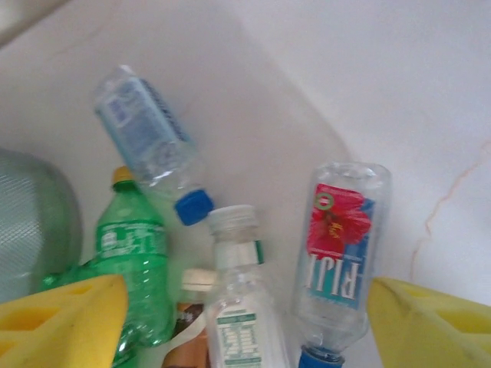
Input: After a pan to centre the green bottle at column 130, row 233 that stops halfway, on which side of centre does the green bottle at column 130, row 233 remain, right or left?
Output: left
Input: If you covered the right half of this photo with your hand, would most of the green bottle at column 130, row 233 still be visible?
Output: yes
